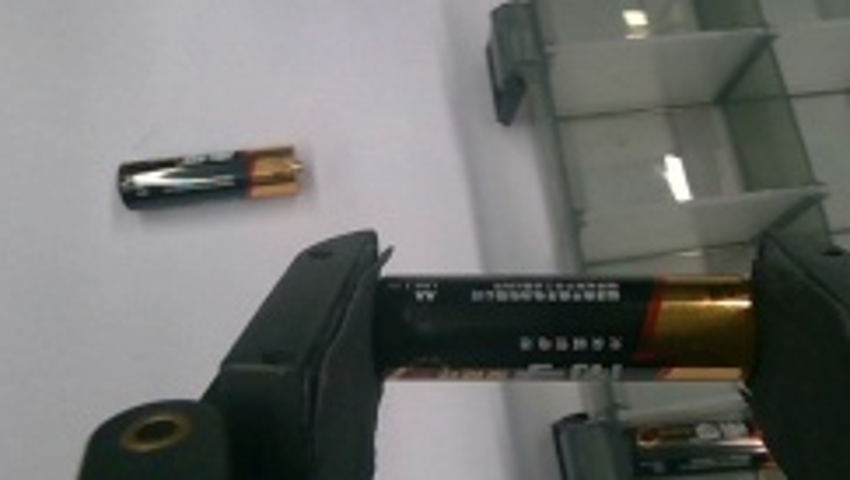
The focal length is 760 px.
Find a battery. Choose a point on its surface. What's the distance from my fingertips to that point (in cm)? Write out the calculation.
Where the fingertips would meet: pixel (559, 283), depth ≈ 11.2 cm
Battery: pixel (466, 327), depth ≈ 8.4 cm
Forward = object depth - fingertip depth = 8.4 - 11.2 = -2.8 cm
Right of the fingertips ≈ -1.2 cm
Down from the fingertips ≈ 0.3 cm
Total distance = sqrt(forward^2 + right^2 + down^2) = sqrt((-2.8)^2 + (-1.2)^2 + 0.3^2) = 3.1 cm
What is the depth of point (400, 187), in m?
0.233
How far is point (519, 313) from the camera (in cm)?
8.4
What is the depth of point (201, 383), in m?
0.210
